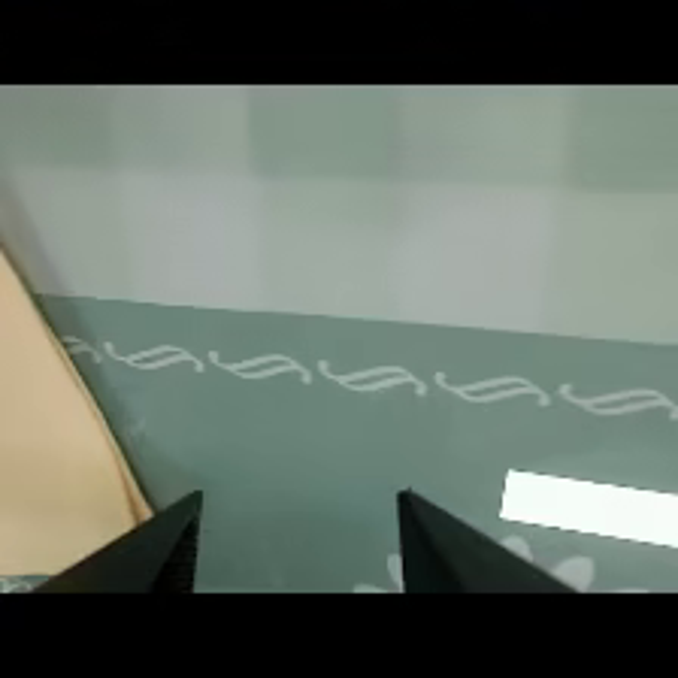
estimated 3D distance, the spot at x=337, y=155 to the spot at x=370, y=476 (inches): 4.1
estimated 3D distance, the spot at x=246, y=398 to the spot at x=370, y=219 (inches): 2.8
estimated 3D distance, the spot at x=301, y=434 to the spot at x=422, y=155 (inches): 3.8
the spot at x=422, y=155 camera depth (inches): 7.0
